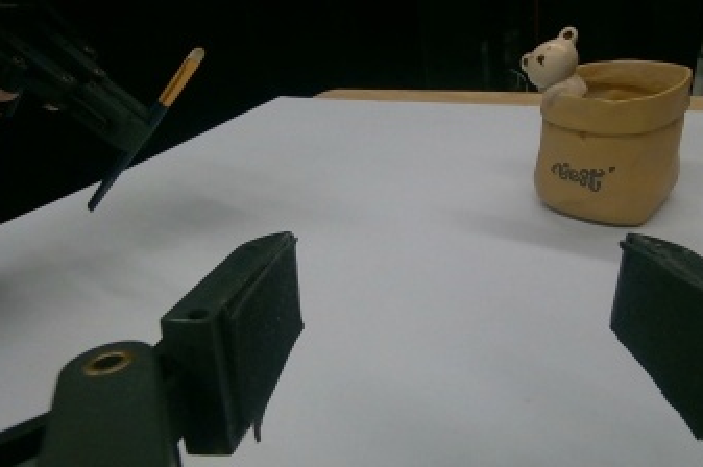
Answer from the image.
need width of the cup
around 0.075 m
